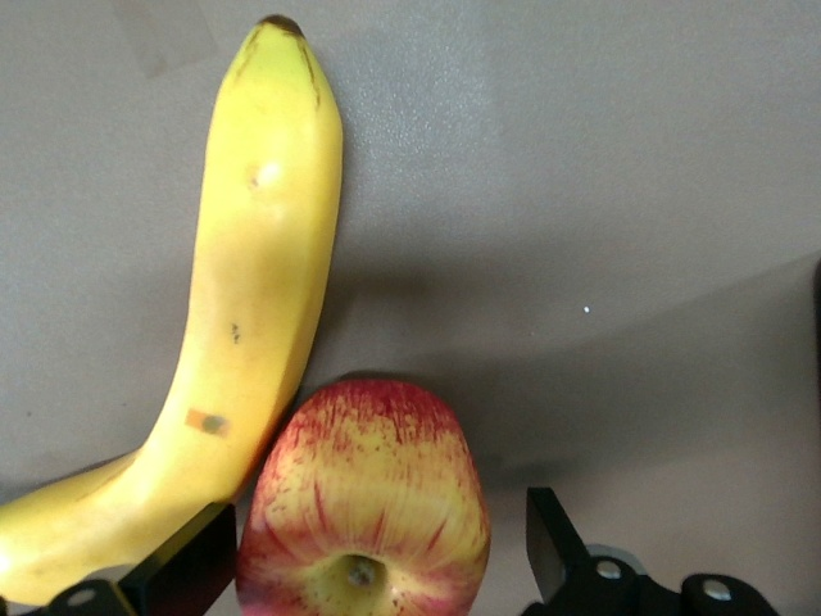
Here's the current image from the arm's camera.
Operator: Determine where the apple lies with respect to the gripper's fingertips, reporting x, y, z in mm with camera axes x right, y down, z forward.
Robot: (-1, -18, -51)
Operator: Locate the banana relative to the gripper fingertips. Express the answer as x, y, z in mm on the camera axes x right, y down, z forward.
Robot: (-33, -64, -34)
